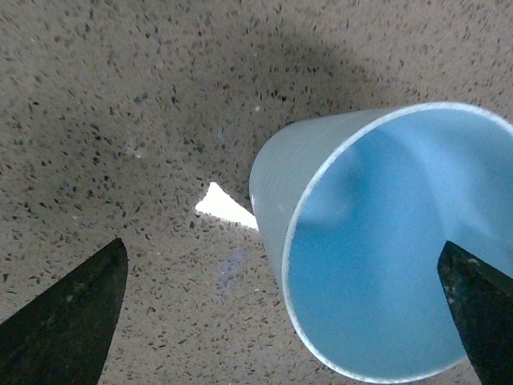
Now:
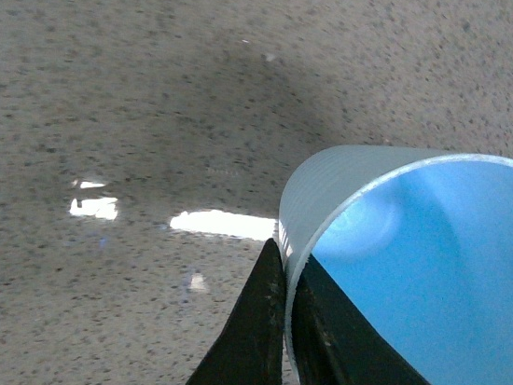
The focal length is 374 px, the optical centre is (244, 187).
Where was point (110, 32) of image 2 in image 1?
out of view
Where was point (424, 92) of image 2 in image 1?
out of view
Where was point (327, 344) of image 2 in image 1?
on the gripper
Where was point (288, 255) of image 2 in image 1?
on the gripper
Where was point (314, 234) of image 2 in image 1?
moved
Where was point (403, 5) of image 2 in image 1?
out of view
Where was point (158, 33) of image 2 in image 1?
out of view
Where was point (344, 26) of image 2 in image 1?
out of view
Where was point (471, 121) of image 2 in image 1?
out of view
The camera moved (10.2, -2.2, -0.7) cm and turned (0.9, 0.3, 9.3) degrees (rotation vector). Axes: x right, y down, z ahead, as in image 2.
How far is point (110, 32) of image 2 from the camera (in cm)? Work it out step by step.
Same point in image 1: out of view, so can't triangulate
Depth ≈ 16.8 cm
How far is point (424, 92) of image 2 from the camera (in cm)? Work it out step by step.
Same point in image 1: out of view, so can't triangulate
Depth ≈ 21.4 cm
